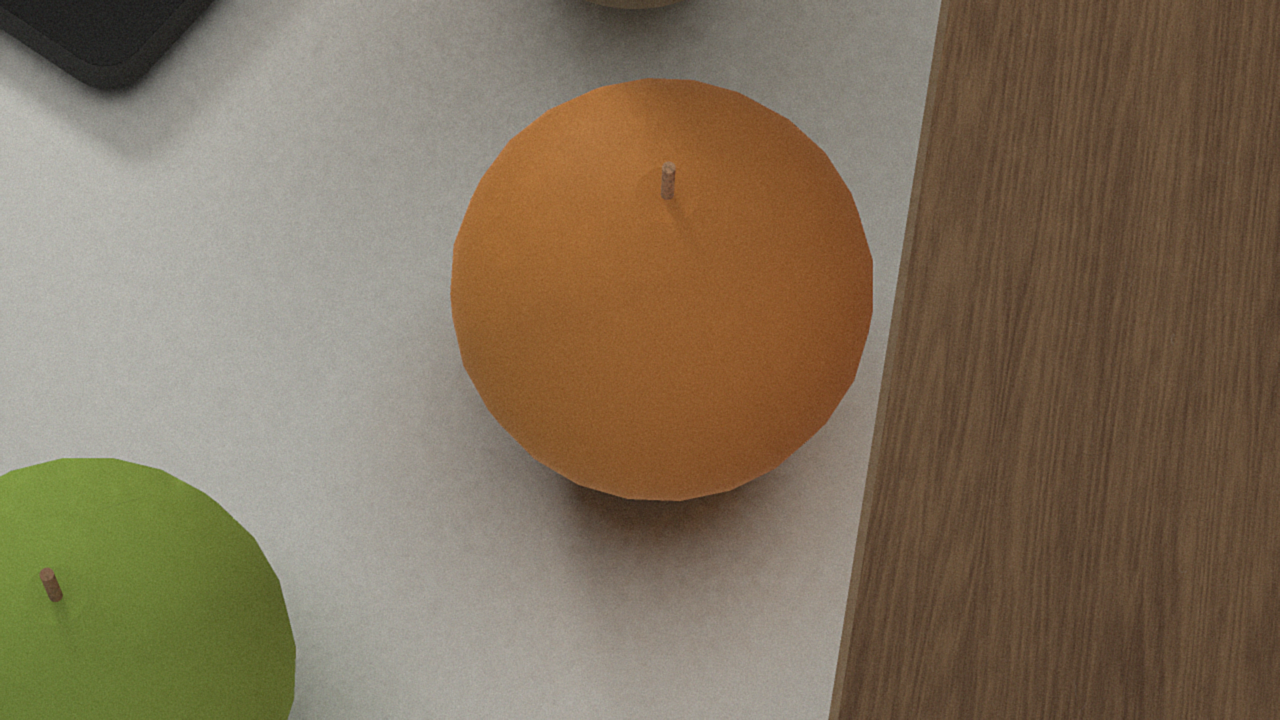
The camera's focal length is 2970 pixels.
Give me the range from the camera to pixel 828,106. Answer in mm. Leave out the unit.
658
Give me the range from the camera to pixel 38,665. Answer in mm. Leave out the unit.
522
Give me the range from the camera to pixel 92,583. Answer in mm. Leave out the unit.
528
